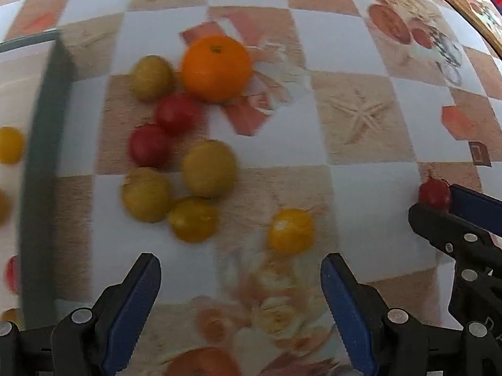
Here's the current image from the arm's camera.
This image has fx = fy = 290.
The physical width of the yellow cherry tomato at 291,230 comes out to 2cm.
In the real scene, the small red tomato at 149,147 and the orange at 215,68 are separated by 5cm, point to point.
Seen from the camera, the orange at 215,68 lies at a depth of 14cm.
